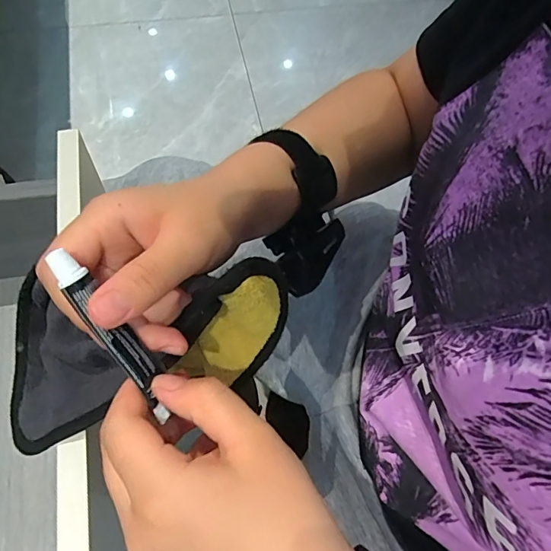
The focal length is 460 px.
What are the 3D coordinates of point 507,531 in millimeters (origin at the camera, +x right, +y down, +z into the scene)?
(92, 101, 182)

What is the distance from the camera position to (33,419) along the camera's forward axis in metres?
0.313

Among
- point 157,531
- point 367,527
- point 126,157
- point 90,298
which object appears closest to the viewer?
point 157,531

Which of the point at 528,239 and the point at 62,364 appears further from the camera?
the point at 62,364

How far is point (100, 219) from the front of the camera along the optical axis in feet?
0.676

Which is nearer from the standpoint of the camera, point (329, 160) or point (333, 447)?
point (329, 160)

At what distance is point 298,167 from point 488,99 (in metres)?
0.114

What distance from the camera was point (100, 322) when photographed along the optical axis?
18.6 cm

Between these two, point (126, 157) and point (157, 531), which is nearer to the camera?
point (157, 531)

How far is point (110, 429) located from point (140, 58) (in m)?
1.103

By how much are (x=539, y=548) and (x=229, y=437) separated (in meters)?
0.120

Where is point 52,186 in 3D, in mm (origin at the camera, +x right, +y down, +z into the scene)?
(-212, -85, 437)

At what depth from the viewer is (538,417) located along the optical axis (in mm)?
163

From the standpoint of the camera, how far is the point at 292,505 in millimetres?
177

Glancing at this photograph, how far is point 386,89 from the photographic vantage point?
0.350 m

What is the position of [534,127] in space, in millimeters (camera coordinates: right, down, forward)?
(110, -63, 195)

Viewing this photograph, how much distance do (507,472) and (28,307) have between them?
32.2 centimetres

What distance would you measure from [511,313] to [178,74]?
3.495ft

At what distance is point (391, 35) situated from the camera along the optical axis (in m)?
1.178

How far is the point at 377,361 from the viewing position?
1.039 feet

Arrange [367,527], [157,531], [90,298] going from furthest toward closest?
[367,527]
[90,298]
[157,531]

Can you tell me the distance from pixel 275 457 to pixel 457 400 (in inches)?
3.25

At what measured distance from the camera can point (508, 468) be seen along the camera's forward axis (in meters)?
0.173
